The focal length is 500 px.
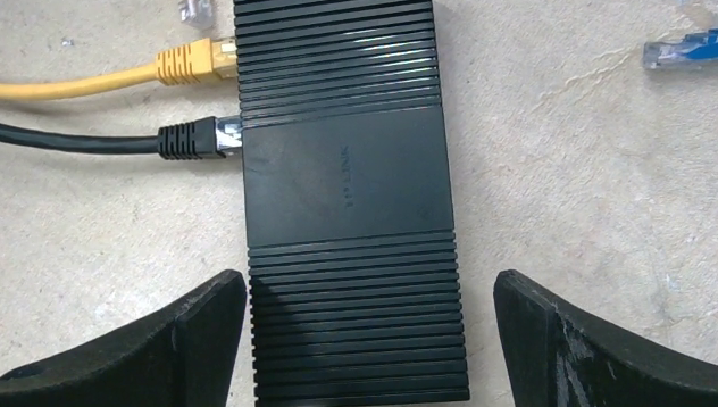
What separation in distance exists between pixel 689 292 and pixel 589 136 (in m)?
0.062

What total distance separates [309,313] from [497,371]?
6.8cm

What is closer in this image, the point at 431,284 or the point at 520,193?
the point at 431,284

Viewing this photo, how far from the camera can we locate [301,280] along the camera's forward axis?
153 millimetres

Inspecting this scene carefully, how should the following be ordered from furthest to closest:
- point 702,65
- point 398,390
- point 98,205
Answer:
point 98,205 → point 702,65 → point 398,390

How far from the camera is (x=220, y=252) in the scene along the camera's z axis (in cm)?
18.4

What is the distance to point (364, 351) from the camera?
0.148 m

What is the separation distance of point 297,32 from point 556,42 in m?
0.092

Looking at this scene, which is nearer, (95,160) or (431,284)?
(431,284)

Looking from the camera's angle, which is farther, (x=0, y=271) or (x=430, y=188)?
(x=0, y=271)

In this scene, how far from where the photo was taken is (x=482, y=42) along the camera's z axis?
0.181 meters

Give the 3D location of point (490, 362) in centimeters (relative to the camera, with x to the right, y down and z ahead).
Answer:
(4.5, 5.5, 16.5)

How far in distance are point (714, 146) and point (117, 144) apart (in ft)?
0.690

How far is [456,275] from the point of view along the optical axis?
146mm

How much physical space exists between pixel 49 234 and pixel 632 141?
0.724ft

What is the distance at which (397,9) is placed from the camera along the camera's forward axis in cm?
15.9

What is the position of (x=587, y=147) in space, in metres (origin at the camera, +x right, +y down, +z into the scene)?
(0.080, -0.020, 0.171)

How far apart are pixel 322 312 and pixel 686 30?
0.524ft

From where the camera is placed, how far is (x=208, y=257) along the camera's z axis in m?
0.185

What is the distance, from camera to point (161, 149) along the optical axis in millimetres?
173

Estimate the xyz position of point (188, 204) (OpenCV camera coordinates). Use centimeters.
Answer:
(-6.5, 0.0, 18.9)

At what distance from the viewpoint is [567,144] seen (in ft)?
0.564

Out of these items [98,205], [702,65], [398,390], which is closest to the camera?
[398,390]
